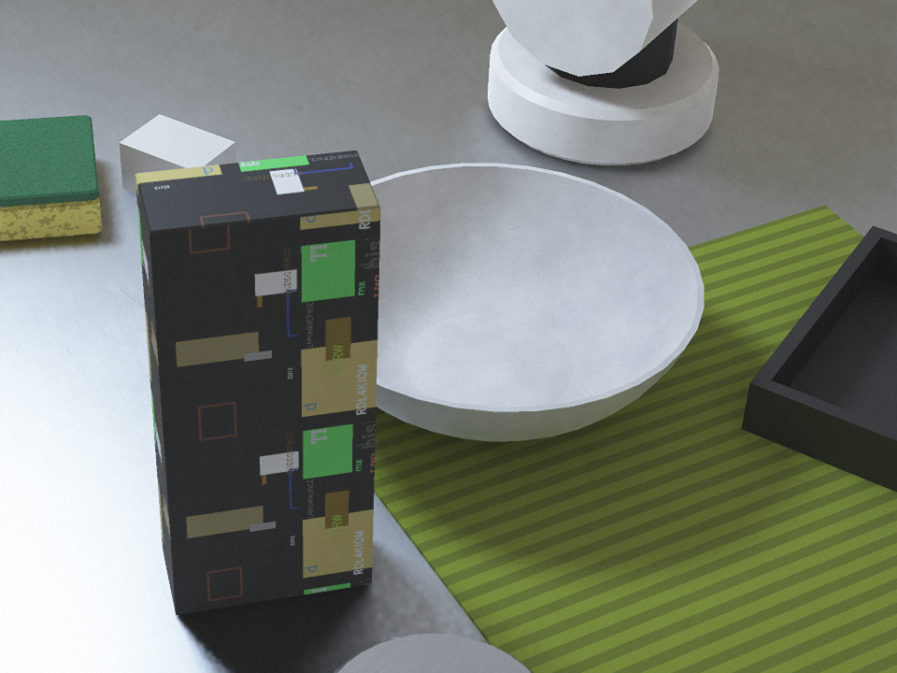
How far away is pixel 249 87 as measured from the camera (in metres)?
1.06

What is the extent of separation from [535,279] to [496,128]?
0.534ft

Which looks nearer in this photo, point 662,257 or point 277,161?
point 277,161

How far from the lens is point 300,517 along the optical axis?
0.73 metres

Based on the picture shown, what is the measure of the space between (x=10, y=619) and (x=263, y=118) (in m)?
0.39

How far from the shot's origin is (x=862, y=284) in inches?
36.35

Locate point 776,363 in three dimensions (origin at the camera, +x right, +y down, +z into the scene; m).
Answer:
(0.147, 0.012, 0.838)

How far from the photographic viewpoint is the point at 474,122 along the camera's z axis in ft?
3.43

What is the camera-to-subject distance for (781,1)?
1.17m

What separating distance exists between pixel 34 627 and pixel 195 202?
0.20 meters

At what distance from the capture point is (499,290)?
90.5 centimetres

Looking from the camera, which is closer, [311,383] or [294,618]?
[311,383]

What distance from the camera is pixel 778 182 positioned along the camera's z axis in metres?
1.01

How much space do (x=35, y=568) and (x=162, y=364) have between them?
145 mm

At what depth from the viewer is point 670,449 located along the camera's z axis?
32.70 inches

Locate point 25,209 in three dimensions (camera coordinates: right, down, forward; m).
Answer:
(-0.210, -0.063, 0.926)

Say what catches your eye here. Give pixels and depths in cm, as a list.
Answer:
- bowl (523, 300): 90.2 cm

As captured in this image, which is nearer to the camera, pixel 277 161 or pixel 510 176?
pixel 277 161
